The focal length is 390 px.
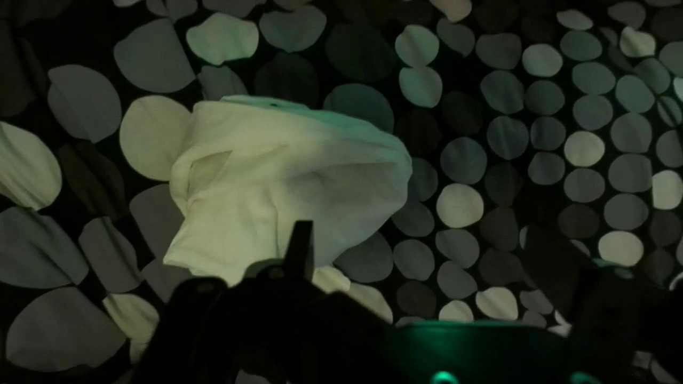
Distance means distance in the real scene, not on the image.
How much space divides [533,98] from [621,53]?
0.115 m

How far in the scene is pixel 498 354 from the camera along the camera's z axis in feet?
0.283

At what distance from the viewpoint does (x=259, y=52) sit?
45.3 centimetres

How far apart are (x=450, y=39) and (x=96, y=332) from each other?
56.5 cm

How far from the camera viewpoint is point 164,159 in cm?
46.7

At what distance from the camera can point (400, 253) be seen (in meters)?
0.481

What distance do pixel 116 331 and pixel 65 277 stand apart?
95 millimetres

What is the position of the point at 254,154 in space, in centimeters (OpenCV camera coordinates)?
(-8.7, -3.8, 38.4)

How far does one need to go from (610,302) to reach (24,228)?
575 mm

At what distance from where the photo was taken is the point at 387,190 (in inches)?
15.97

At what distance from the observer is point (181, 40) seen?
452mm

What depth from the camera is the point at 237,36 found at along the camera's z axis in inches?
17.83

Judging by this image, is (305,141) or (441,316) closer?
(305,141)

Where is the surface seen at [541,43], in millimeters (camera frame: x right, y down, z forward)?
(228, -173, 452)

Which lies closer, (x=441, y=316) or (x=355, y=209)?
(x=355, y=209)

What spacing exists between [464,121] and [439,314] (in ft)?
0.789

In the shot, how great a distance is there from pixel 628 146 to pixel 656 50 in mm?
115

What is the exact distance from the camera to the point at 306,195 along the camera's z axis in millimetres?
387

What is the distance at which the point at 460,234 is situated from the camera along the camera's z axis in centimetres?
47.2

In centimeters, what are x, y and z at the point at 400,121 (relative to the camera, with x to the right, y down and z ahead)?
(6.6, -8.3, 45.2)
